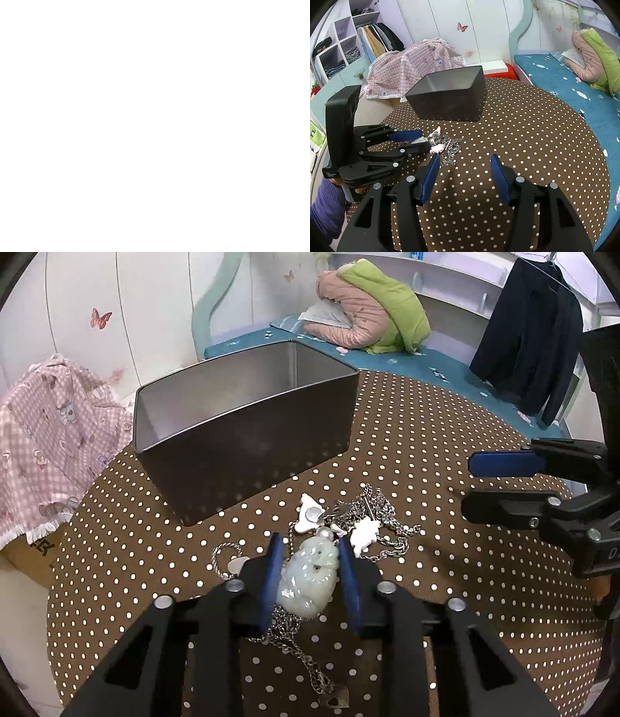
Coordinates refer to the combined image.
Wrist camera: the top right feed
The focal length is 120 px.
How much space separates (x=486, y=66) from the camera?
3.866ft

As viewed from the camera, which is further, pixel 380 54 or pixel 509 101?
pixel 380 54

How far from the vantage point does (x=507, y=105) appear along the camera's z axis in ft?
0.717

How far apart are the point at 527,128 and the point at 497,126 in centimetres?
5.0

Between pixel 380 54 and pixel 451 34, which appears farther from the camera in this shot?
pixel 451 34

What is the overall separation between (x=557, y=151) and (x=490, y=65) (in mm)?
1246

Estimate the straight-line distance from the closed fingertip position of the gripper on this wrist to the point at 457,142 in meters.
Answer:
0.061

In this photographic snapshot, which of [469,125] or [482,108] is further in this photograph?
[482,108]

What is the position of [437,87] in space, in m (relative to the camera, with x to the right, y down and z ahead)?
(-0.047, -0.067, 0.194)

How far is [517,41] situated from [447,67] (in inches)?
34.49

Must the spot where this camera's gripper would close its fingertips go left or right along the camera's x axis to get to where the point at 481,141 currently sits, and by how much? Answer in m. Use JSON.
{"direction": "right", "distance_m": 0.024}

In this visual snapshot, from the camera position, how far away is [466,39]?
1.116 meters

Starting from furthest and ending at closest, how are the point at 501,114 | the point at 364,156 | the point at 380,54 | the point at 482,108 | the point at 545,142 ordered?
the point at 380,54, the point at 482,108, the point at 501,114, the point at 545,142, the point at 364,156

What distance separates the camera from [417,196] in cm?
6.1

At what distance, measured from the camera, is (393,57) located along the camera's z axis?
3.003 feet

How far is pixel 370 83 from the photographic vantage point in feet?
2.406

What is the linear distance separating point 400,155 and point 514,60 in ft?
4.559

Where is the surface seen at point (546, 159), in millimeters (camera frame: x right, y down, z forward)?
(111, 45, 129)

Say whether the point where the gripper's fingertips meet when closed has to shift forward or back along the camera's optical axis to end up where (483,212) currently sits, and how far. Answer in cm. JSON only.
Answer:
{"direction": "back", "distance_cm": 1.9}

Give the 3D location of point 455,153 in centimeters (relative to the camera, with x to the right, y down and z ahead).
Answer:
(-1.3, 4.1, 17.6)

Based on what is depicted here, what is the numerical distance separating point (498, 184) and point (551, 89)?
33.05 inches

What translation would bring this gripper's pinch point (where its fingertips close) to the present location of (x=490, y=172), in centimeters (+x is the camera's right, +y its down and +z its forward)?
(3.1, 2.3, 1.4)

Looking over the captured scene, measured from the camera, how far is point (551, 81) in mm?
686

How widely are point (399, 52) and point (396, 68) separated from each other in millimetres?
608

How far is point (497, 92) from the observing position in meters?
0.255

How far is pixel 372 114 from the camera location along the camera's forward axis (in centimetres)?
77.0

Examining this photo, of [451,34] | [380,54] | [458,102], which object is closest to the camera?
[458,102]
